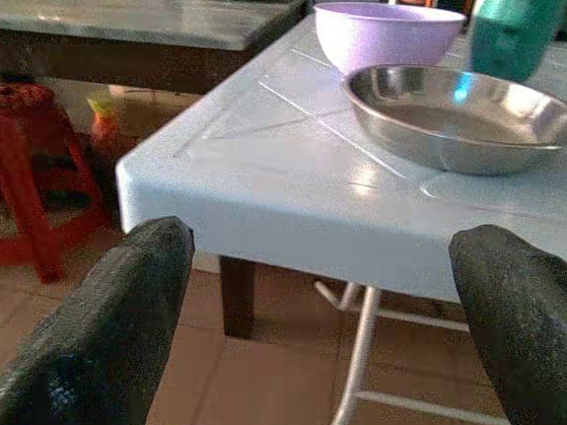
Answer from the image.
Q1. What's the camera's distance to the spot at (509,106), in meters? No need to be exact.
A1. The depth is 0.31 m.

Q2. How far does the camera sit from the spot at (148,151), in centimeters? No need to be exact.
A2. Around 24 cm.

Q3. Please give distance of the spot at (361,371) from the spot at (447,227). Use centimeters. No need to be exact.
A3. I'd say 59 cm.

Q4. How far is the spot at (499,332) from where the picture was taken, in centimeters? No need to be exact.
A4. Close to 8 cm.

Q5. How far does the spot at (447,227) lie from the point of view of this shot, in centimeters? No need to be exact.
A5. 19 cm, roughly.

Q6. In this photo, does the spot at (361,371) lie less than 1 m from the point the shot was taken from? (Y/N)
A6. Y

